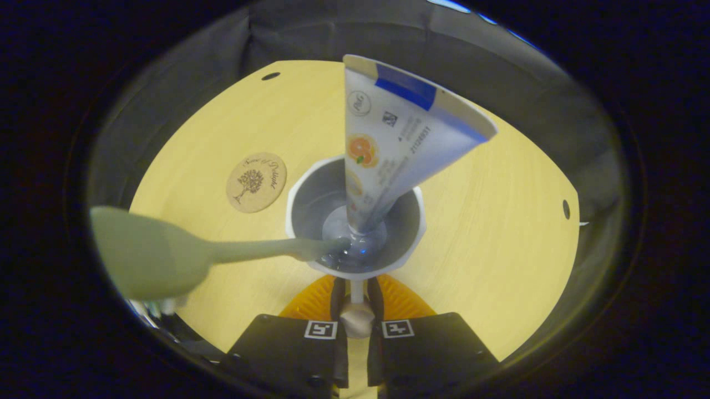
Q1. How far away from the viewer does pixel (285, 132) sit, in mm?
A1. It's roughly 234 millimetres from the lens.

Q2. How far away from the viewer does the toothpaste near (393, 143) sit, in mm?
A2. It's roughly 54 millimetres from the lens.

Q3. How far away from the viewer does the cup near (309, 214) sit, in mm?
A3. It's roughly 119 millimetres from the lens.

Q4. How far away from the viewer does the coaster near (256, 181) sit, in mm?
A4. It's roughly 207 millimetres from the lens.

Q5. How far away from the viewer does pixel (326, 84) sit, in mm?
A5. It's roughly 280 millimetres from the lens.

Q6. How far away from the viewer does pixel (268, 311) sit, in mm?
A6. It's roughly 154 millimetres from the lens.

